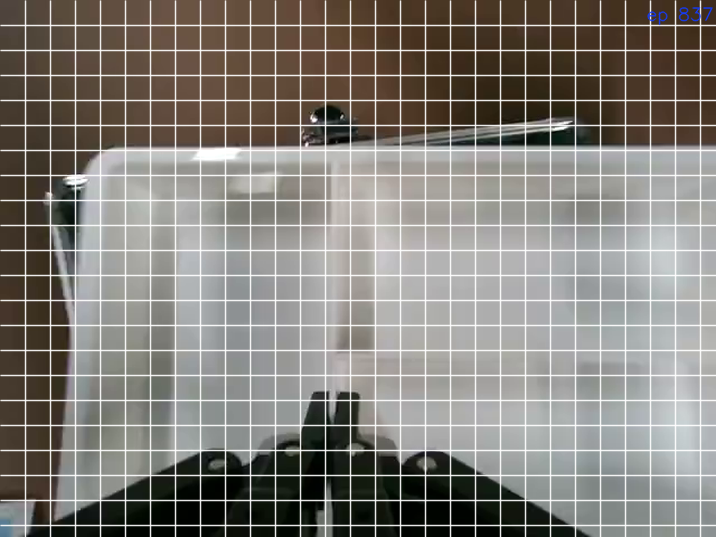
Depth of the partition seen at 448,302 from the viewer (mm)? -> 174 mm
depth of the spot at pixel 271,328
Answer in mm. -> 172 mm
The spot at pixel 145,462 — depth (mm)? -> 162 mm
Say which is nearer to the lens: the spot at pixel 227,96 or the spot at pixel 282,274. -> The spot at pixel 282,274
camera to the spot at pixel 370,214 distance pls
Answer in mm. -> 175 mm
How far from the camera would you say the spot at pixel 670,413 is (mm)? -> 170 mm
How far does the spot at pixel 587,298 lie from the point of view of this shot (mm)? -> 176 mm
